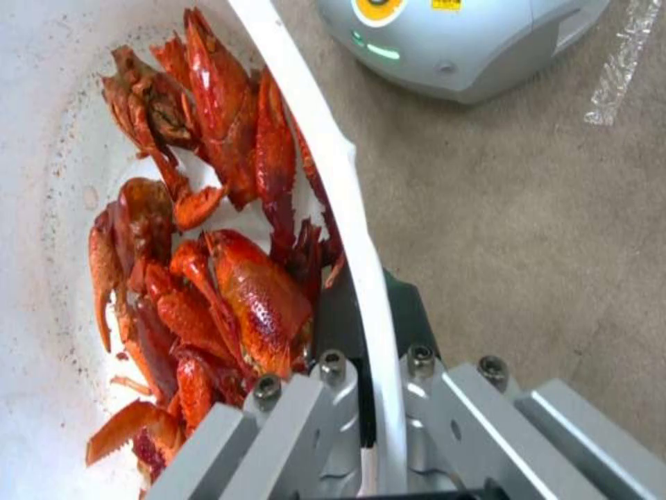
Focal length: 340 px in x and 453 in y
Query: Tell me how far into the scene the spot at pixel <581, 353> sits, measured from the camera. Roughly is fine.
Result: Roughly 0.62 metres.
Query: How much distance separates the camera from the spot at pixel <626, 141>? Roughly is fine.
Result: 0.59 metres or so.
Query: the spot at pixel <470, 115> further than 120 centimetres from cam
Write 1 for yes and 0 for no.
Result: 0
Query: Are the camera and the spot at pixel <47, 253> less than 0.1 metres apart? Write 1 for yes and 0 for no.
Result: 0
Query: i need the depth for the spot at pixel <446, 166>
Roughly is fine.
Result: About 0.72 metres.
